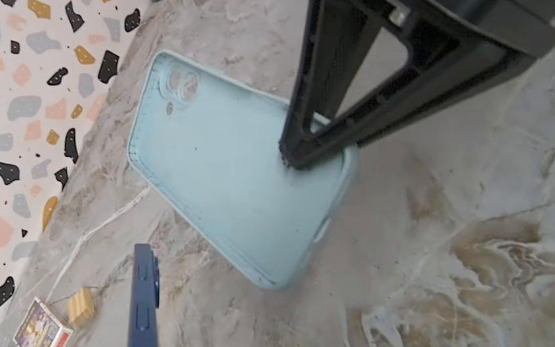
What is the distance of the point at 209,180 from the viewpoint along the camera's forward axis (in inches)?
9.33

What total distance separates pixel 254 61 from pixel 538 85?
264mm

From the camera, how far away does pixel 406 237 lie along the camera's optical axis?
0.35 meters

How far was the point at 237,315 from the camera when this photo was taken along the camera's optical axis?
378 mm

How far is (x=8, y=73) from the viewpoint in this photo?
1.971ft

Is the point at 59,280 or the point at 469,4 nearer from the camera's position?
the point at 469,4

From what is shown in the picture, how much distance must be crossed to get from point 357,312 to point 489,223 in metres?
0.09

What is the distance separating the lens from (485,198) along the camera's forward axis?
336mm

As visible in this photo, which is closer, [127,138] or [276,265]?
[276,265]

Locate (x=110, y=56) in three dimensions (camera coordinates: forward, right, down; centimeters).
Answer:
(74.8, -29.3, -19.4)

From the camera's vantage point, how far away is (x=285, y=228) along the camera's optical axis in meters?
0.21

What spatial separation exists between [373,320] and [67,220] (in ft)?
1.47

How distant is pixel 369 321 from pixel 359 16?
0.20m

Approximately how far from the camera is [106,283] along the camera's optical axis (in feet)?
1.58

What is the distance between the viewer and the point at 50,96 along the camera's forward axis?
65.8cm

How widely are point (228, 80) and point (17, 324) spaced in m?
0.51

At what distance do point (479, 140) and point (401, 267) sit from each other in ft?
0.32

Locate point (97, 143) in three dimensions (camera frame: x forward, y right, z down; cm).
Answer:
(64.9, -27.8, -4.4)

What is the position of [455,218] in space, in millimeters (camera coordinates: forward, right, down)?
(337, 107, 29)

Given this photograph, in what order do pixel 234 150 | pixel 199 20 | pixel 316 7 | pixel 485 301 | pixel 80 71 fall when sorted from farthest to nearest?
pixel 80 71 > pixel 199 20 > pixel 485 301 > pixel 234 150 > pixel 316 7

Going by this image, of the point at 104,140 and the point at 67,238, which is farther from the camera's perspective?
the point at 104,140

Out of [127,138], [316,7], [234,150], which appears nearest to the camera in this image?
[316,7]

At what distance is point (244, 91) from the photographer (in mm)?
228
